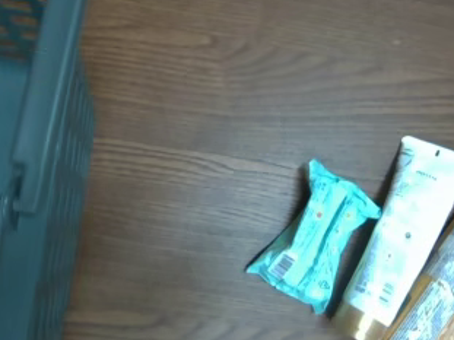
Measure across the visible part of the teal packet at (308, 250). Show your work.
Physical size: about 12.1 cm
Edge pixels: (284, 292), (349, 182)
Size in pixels = sqrt((349 - 284)^2 + (292 - 182)^2) = 128 px
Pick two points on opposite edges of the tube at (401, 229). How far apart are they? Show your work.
Physical size: about 20.6 cm
Edge pixels: (349, 335), (442, 148)
Size in pixels = sqrt((442 - 349)^2 + (335 - 148)^2) = 209 px
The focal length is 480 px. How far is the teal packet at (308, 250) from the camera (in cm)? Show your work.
Depth = focal length * physical size / size in pixels = 480 * 12.1 / 128 = 45.4 cm
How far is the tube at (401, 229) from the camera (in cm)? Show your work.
Depth = focal length * physical size / size in pixels = 480 * 20.6 / 209 = 47.3 cm
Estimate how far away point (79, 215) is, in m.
0.433
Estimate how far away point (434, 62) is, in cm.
51.3
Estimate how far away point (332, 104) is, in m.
0.495
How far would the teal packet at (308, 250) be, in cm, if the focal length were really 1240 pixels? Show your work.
Depth = focal length * physical size / size in pixels = 1240 * 12.1 / 128 = 117.2 cm
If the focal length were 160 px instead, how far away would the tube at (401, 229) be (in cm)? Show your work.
Depth = focal length * physical size / size in pixels = 160 * 20.6 / 209 = 15.8 cm
